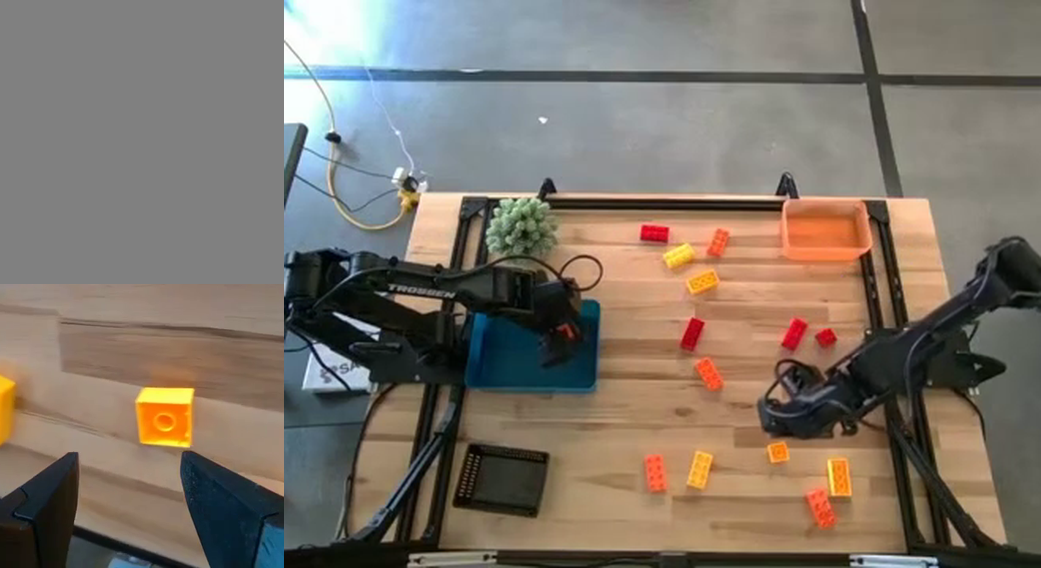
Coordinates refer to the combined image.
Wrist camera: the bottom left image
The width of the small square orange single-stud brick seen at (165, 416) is 3.4 cm.
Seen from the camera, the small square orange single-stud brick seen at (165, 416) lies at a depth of 17.1 cm.
